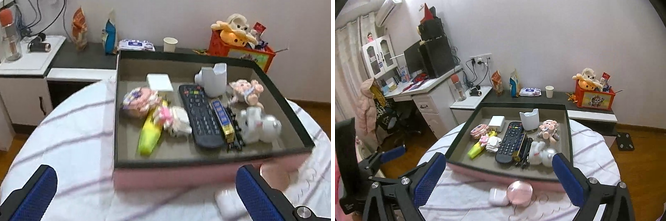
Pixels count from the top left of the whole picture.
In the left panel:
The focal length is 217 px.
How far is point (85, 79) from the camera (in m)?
0.929
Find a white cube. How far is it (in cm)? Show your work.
Position in the image: (160, 83)
Edge pixels: (146, 82), (171, 82)
Span in pixels = 171 - 146 = 25 px
Actual span ≈ 4.1 cm
Depth = focal length * actual span / span in pixels = 217 * 4.1 / 25 = 35.6 cm
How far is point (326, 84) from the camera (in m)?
1.449
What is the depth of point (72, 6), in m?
1.054
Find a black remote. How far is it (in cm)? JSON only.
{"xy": [198, 115], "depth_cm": 32.4}
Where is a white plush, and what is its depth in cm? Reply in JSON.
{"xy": [257, 124], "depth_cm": 28.4}
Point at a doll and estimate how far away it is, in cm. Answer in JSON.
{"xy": [247, 91], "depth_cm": 34.4}
